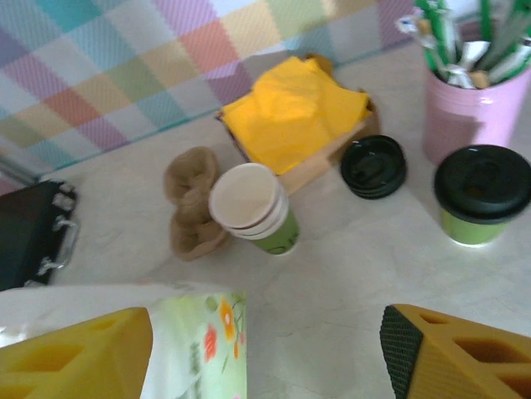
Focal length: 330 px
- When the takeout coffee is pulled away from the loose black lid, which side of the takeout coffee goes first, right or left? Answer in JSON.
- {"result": "right"}
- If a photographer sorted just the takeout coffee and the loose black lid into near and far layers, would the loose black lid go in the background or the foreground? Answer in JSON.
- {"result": "the background"}
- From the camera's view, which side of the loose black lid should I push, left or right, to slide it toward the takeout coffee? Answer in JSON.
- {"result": "left"}
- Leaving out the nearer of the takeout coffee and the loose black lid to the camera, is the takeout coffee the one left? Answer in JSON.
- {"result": "no"}
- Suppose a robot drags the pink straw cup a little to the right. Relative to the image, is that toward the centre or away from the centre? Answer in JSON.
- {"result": "away from the centre"}
